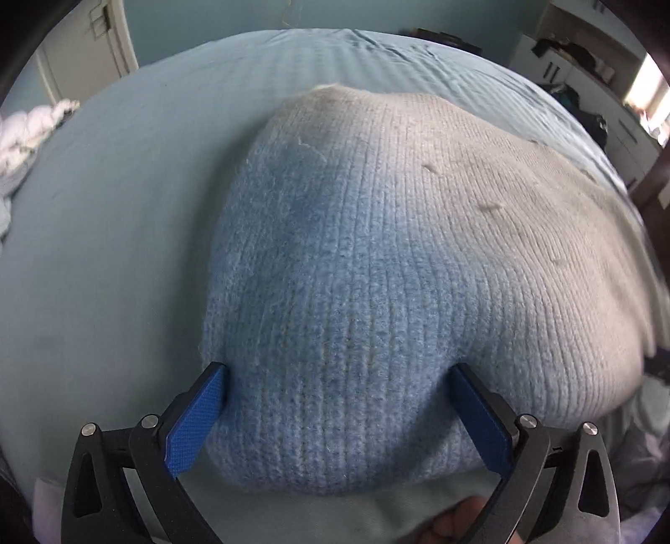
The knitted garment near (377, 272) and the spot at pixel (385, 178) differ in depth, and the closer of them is the knitted garment near (377, 272).
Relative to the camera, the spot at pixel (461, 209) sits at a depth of 14 centimetres.
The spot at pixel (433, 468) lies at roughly 9 centimetres from the camera.
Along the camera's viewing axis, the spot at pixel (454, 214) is 13 centimetres out.
